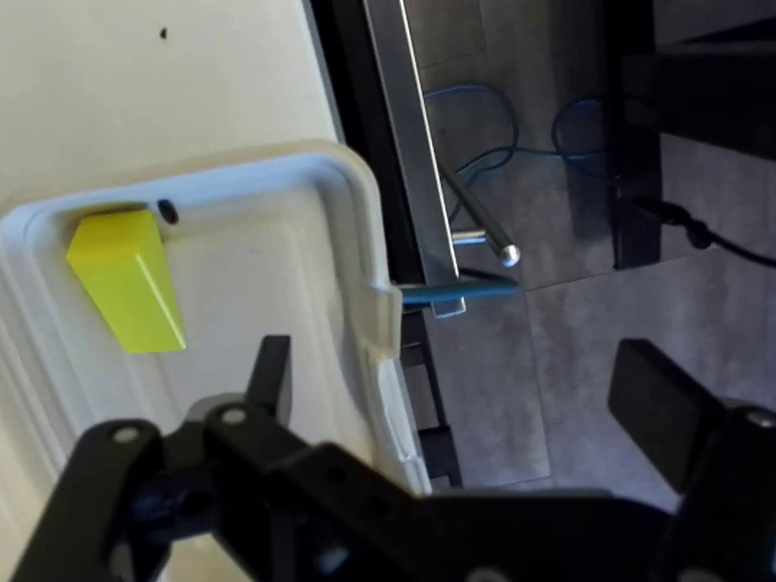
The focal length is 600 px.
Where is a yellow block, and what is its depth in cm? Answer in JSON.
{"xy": [116, 255], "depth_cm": 22.7}
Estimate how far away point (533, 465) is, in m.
1.42
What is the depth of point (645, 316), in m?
1.24
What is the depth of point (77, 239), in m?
0.23
